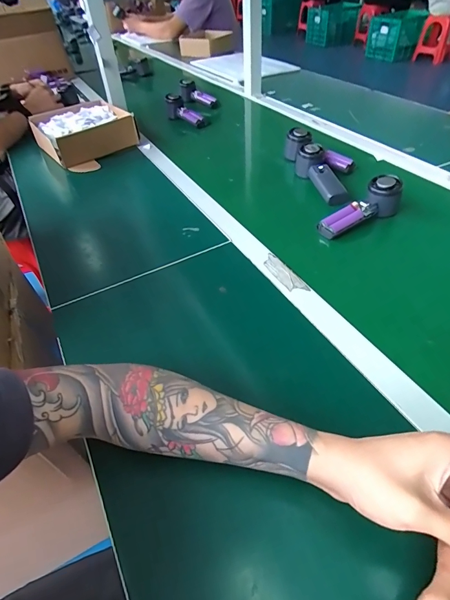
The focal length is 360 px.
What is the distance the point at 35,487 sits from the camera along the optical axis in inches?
27.20

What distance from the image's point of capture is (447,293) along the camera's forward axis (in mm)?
800

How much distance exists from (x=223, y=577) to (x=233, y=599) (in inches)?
0.78

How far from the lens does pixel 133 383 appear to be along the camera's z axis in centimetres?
33.5

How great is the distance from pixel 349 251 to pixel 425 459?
0.561m

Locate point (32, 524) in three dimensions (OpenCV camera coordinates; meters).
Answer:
(-0.370, 0.430, 0.691)

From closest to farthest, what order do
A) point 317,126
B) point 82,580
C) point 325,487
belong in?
point 325,487 → point 82,580 → point 317,126

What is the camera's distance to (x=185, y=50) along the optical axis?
1647mm

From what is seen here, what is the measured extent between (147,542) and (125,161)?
775 mm

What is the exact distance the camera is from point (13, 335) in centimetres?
57.8

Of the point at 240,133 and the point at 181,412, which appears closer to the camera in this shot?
the point at 181,412

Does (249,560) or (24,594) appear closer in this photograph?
(249,560)

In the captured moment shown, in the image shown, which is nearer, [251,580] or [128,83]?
[251,580]

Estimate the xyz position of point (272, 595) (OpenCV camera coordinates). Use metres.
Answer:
(0.044, 0.275, 0.335)

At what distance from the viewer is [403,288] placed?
31.98 inches

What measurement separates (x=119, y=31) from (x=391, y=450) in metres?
2.610

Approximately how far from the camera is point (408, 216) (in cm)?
70.0

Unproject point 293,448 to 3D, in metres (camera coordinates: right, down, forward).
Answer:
(0.057, 0.123, 0.300)

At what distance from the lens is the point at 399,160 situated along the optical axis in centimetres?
79.2

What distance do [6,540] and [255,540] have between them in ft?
1.906

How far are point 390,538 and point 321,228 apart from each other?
1.455 feet

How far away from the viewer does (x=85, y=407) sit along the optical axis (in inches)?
12.74

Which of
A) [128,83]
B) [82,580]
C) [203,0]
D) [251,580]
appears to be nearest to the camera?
[251,580]
